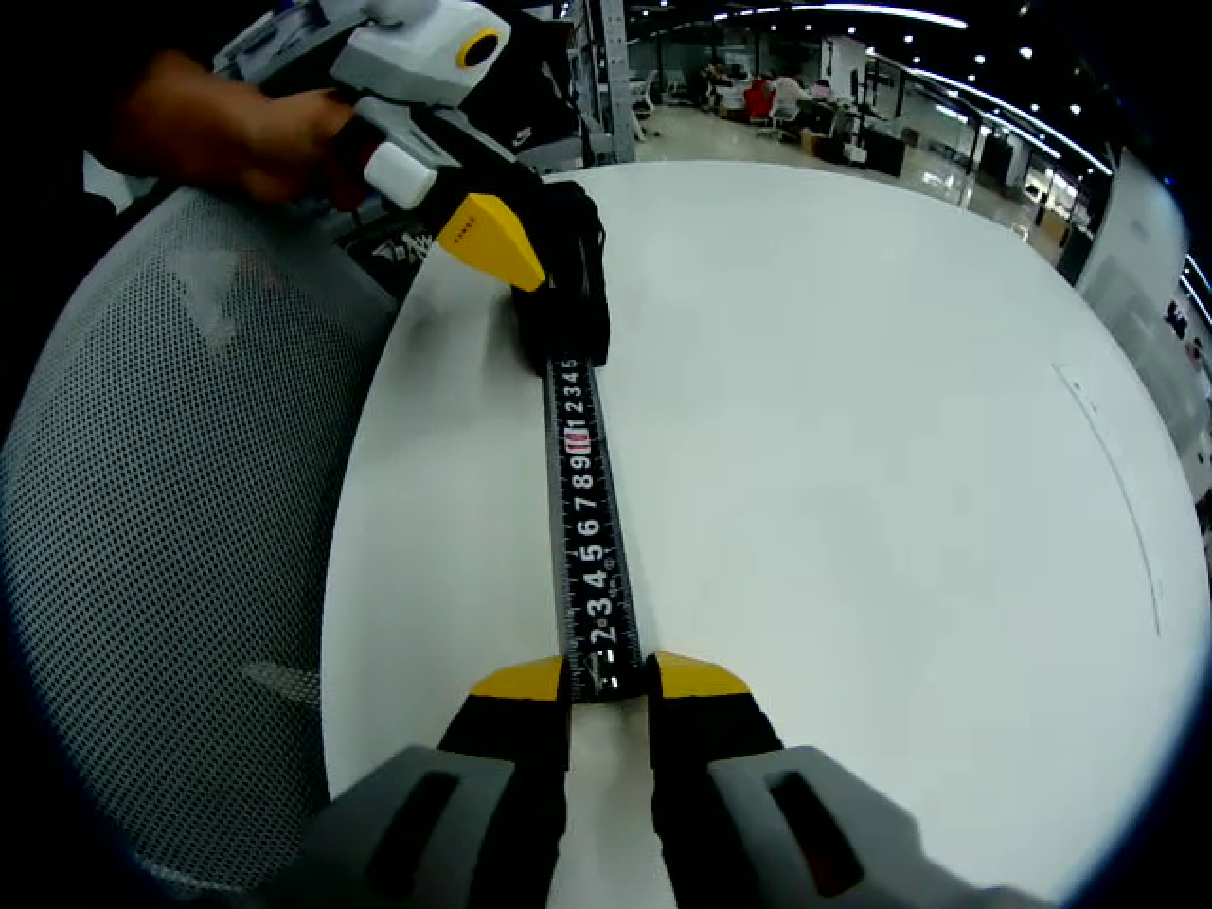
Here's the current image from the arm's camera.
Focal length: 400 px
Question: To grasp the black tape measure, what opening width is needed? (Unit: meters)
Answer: 0.022 m

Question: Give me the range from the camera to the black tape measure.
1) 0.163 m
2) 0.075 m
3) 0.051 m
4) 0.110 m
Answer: 4

